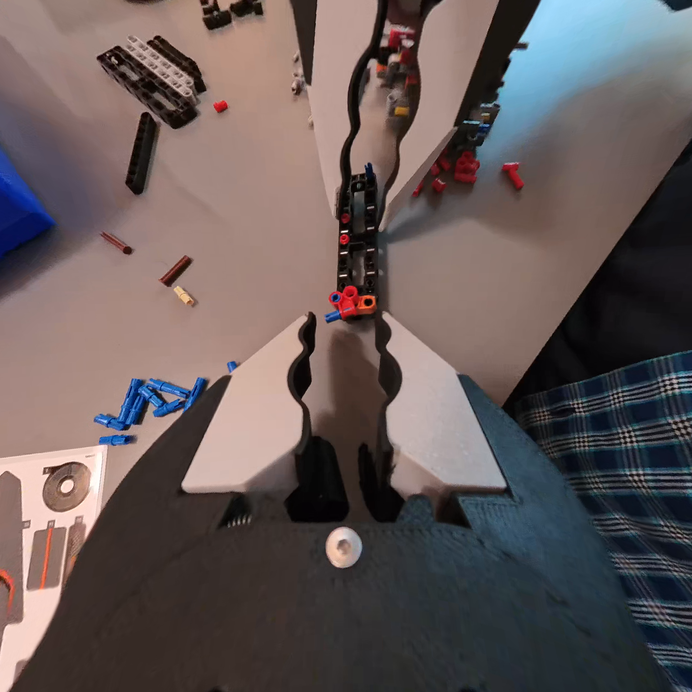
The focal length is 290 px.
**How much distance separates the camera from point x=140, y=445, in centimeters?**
15.8 cm

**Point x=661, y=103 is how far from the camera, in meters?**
0.233 m

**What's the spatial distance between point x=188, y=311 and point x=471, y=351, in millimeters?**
176 mm

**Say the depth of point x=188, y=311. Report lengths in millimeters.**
182 mm

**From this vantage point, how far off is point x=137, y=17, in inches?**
10.6 in

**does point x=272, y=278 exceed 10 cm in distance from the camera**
Yes

